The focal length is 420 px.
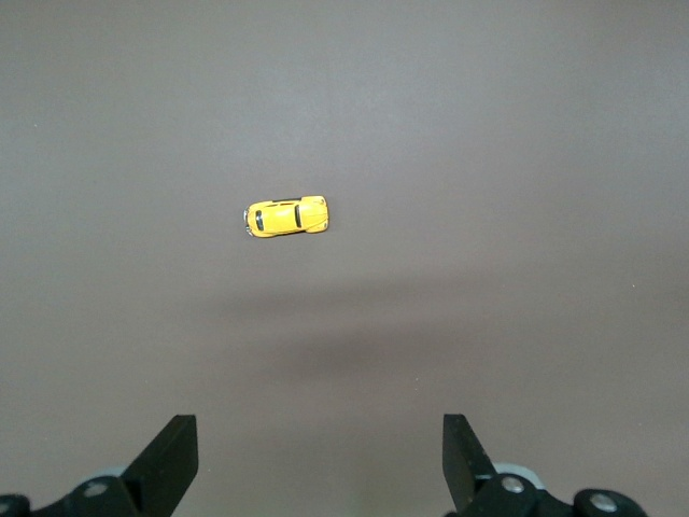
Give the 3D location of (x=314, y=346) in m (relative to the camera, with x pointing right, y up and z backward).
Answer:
(-0.047, -0.118, -0.594)

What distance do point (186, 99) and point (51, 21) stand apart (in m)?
0.182

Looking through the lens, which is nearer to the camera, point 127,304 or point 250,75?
point 250,75

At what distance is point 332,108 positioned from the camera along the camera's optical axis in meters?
0.538

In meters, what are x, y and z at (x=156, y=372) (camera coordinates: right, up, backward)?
(-0.273, -0.156, -0.593)

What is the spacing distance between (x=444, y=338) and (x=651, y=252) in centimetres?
31.8

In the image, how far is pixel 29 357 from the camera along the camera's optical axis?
58.3 centimetres

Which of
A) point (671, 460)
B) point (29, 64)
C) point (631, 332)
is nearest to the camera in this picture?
point (29, 64)

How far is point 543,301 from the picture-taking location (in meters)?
0.594

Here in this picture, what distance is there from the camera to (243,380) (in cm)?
60.0

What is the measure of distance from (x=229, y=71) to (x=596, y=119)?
1.591 ft

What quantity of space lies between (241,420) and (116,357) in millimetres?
199

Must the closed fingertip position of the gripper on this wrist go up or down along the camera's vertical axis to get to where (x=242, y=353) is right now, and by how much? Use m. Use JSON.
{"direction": "down", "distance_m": 0.067}

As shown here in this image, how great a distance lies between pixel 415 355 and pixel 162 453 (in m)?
0.508

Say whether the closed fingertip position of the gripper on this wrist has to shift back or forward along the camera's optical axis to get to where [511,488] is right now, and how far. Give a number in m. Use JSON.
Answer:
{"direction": "back", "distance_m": 0.063}

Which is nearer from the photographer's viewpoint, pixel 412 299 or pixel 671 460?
pixel 412 299

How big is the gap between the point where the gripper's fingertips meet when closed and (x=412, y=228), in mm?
431

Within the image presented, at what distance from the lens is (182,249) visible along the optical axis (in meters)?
0.564

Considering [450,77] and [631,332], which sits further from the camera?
[631,332]

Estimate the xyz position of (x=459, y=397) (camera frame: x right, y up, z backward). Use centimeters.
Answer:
(16.5, -19.9, -61.5)

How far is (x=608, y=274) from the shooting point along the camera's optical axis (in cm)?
59.0

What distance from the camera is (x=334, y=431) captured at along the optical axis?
0.618 m

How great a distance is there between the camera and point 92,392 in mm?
595

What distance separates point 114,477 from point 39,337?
1.970 ft

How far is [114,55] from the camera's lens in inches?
20.40

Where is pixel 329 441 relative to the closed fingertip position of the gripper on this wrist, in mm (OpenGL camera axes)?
(-16, -203, -456)

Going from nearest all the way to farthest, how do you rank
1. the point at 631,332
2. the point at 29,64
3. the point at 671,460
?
1. the point at 29,64
2. the point at 631,332
3. the point at 671,460
